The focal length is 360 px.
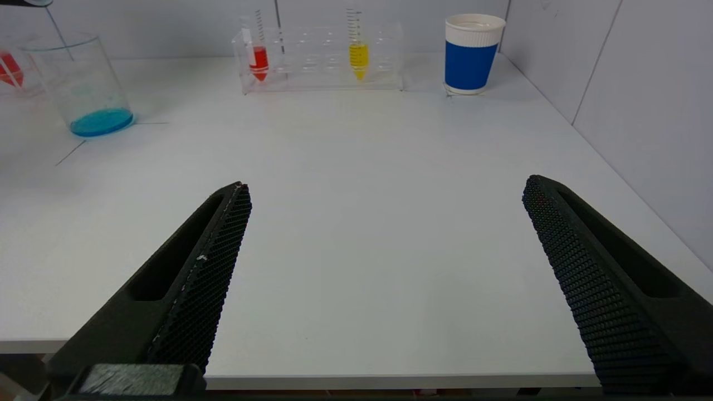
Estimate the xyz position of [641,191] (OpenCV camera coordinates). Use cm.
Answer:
(25.9, -1.2, 33.1)

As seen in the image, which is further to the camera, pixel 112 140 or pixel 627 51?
pixel 112 140

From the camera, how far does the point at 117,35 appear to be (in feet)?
2.13

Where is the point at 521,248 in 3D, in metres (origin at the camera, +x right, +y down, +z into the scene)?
(0.128, 0.034, 0.286)

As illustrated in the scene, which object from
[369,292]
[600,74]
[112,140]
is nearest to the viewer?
[369,292]

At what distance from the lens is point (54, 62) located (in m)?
0.38

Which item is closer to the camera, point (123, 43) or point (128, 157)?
point (128, 157)

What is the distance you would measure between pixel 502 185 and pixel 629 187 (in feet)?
0.40

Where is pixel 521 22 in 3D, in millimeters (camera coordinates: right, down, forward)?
(257, -291, 572)

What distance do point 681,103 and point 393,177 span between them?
241 mm

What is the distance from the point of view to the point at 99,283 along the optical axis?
0.27 metres

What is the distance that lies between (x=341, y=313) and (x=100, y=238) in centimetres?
22.1

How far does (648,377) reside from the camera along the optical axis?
0.226ft

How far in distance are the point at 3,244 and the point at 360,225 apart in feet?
0.98

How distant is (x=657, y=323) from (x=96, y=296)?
0.32 metres

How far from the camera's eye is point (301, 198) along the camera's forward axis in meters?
0.34

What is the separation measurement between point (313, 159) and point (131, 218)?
0.594ft

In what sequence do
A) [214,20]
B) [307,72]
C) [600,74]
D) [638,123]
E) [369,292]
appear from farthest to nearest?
[214,20]
[307,72]
[600,74]
[638,123]
[369,292]

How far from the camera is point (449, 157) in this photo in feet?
1.27

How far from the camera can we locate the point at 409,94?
1.693 feet

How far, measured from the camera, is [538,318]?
23.7cm

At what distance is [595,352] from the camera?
0.09 metres

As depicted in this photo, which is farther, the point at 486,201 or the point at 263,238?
the point at 486,201
